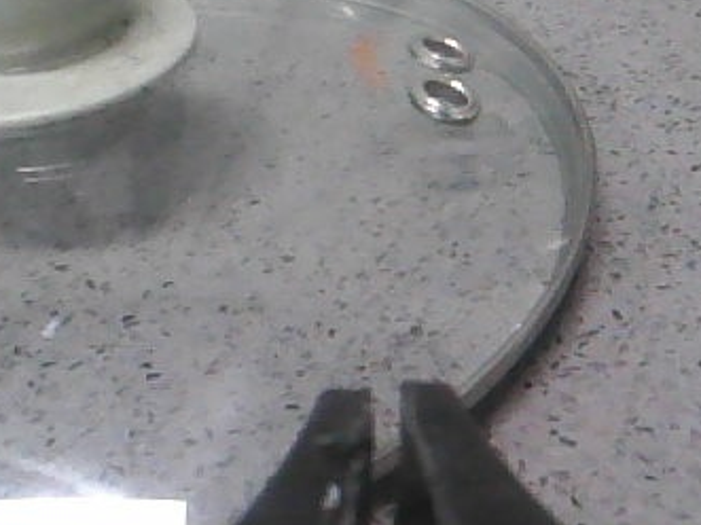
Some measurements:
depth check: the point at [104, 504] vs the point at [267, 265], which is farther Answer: point at [267, 265]
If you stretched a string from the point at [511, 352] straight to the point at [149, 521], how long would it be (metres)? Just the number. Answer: 0.070
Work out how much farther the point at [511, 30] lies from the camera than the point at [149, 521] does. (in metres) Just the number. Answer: 0.126
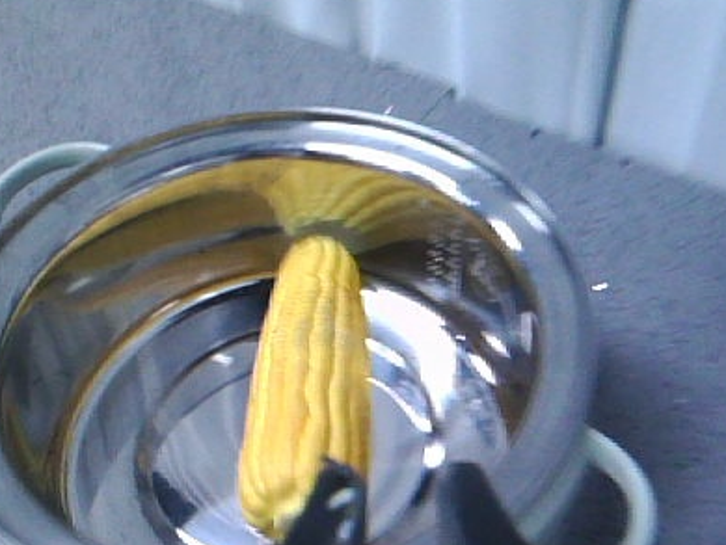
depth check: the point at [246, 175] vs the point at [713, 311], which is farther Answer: point at [713, 311]
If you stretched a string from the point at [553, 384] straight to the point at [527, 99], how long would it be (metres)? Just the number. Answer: 0.338
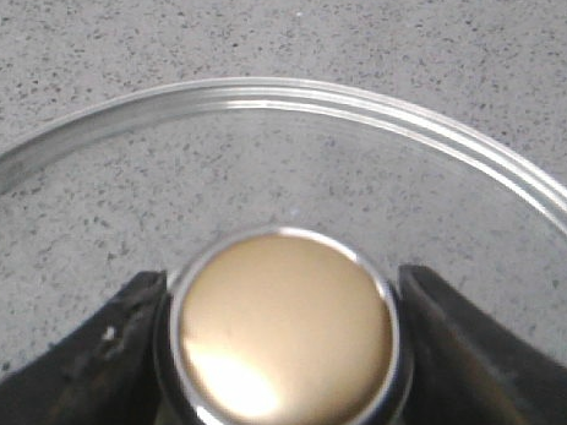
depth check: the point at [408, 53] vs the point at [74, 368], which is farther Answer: point at [408, 53]
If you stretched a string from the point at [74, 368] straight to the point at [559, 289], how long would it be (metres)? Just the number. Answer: 0.169
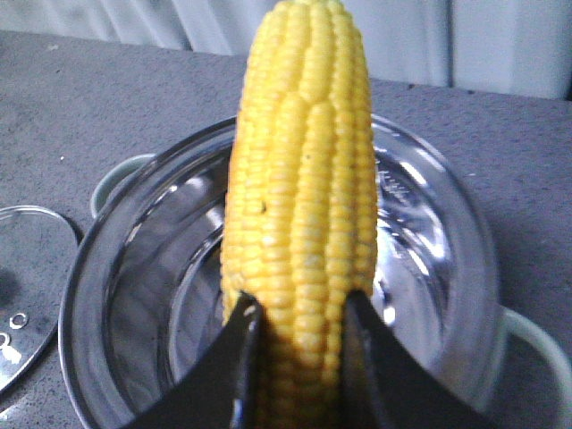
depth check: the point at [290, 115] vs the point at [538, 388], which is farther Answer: point at [538, 388]
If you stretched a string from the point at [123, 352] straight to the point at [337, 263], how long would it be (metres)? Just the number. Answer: 0.201
